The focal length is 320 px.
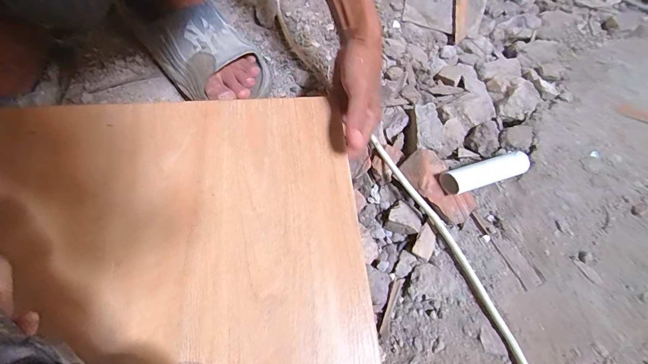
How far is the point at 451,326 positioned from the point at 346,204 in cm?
19.1

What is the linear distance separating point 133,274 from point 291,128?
21.4 cm

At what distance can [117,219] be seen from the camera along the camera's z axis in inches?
12.14

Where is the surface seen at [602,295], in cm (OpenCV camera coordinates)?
(33.1, 13.6, 38.4)

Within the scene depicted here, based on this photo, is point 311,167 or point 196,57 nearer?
point 311,167

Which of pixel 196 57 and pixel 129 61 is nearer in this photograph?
pixel 196 57

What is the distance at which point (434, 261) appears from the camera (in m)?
0.402

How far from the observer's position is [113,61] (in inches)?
19.94

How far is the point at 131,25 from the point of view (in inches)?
19.69

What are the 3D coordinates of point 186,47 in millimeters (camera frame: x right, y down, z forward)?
(-183, -180, 432)

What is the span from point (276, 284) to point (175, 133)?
7.93 inches

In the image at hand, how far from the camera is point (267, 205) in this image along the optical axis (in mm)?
331

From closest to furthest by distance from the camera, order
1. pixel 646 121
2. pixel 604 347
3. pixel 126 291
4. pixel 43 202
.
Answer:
1. pixel 126 291
2. pixel 43 202
3. pixel 604 347
4. pixel 646 121

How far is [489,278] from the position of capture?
39.1 centimetres

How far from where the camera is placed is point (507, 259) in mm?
403

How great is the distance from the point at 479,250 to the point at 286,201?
255mm

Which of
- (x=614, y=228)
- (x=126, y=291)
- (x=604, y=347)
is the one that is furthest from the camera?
(x=614, y=228)

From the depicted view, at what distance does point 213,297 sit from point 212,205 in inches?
3.50

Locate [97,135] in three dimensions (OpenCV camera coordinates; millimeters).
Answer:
(-243, -50, 346)

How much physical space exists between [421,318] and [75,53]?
622 millimetres

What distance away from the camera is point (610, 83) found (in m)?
0.520

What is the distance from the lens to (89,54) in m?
0.506

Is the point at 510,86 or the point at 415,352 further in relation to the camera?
the point at 510,86
